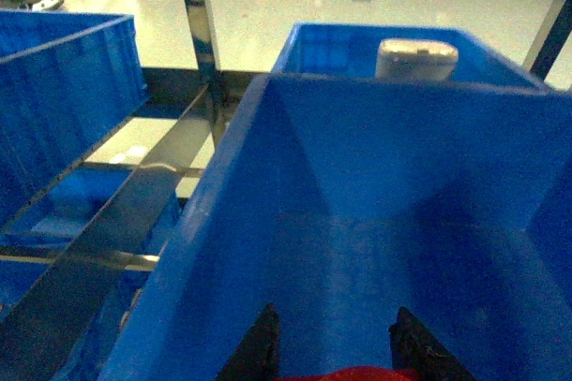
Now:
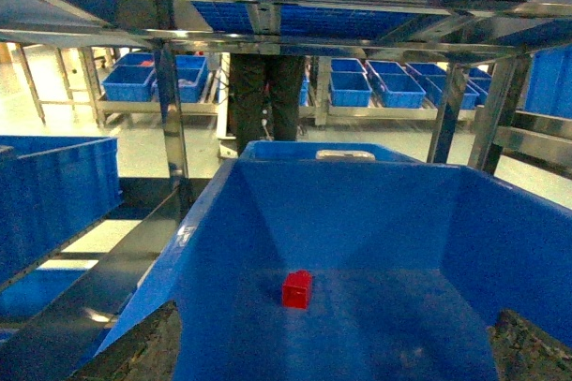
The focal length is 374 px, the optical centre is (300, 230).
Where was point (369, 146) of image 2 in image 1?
[452, 34]
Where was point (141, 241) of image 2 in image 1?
[162, 162]
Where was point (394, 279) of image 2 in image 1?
[464, 240]
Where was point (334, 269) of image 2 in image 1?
[388, 218]
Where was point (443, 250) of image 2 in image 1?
[536, 206]
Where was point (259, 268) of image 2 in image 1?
[296, 212]
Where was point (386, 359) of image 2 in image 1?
hidden
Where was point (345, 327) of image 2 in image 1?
[396, 310]
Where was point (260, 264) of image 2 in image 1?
[297, 208]
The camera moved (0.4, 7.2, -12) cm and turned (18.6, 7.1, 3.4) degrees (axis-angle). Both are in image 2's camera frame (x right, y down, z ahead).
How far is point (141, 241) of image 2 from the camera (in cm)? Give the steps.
Match in image 1: (162, 162)
Lens distortion: small
Corrected for the turn = (162, 162) rotated by (-18.6, -7.1, -3.4) degrees = (106, 294)
Shift in y = 294 - 241 = 53 px
Pixels from centre = 294 - 230 = 64 px
Depth = (focal length * move down - pixels from centre * move ahead) / shift = (374 * 7.2 - 64 * (-12)) / 53 = (2692.8 - (-768)) / 53 = 3460.8 / 53 = 65.3 cm
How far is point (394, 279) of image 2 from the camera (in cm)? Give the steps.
Match in image 1: (464, 240)
Lens distortion: small
Corrected for the turn = (464, 240) rotated by (-18.6, -7.1, -3.4) degrees = (423, 355)
Shift in y = 355 - 279 = 76 px
Pixels from centre = 355 - 230 = 125 px
Depth = (focal length * move down - pixels from centre * move ahead) / shift = (374 * 7.2 - 125 * (-12)) / 76 = (2692.8 - (-1500)) / 76 = 4192.8 / 76 = 55.2 cm
